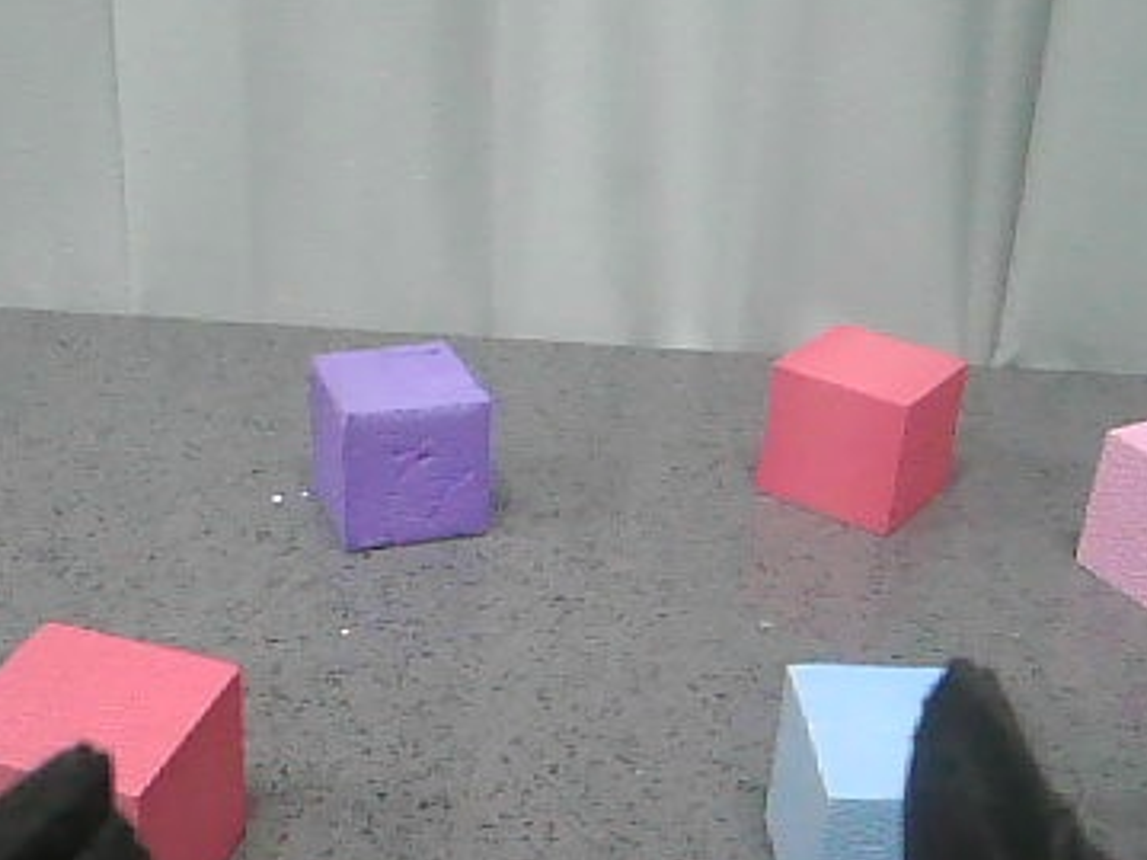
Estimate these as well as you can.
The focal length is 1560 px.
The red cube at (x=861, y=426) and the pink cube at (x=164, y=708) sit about 32 cm from each other.
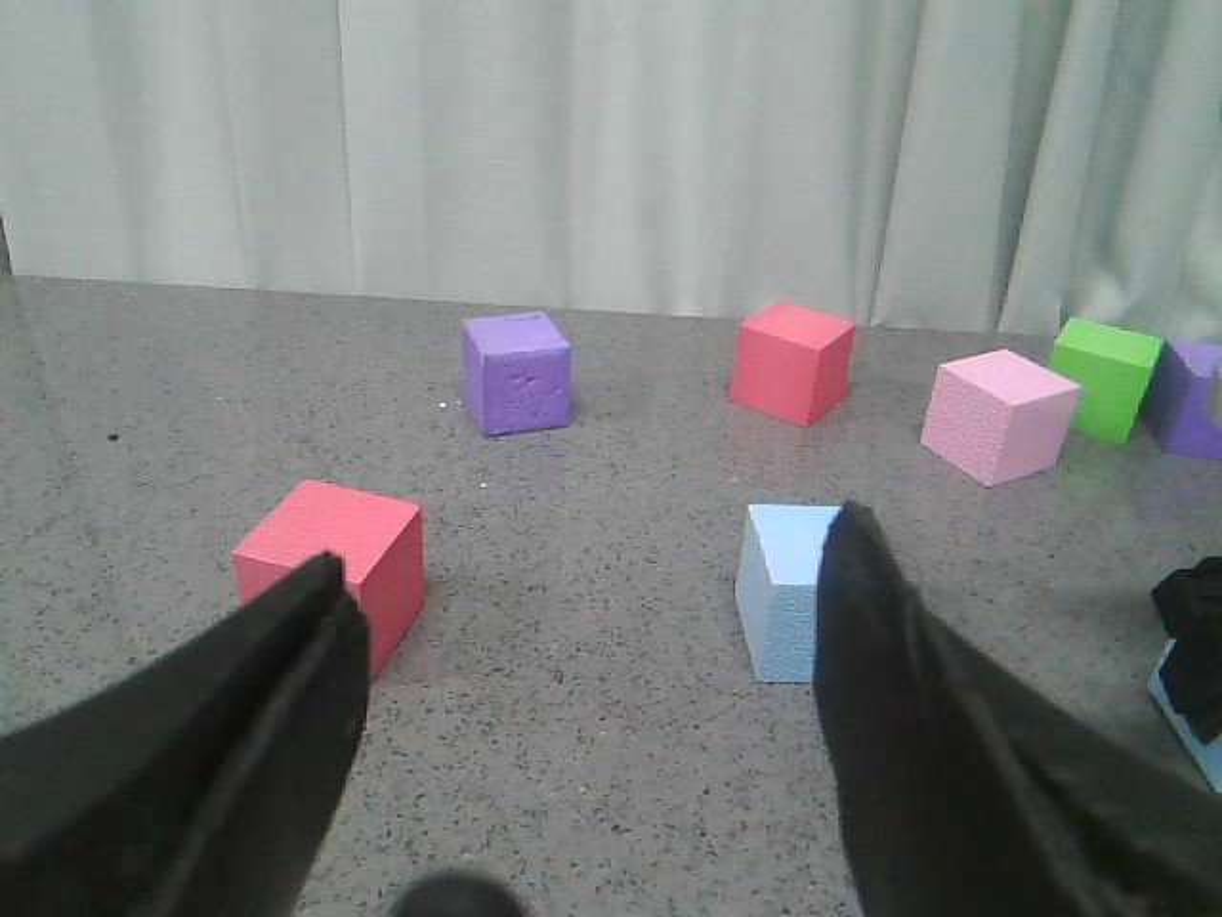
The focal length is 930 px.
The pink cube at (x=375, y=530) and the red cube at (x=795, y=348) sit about 32 cm from each other.
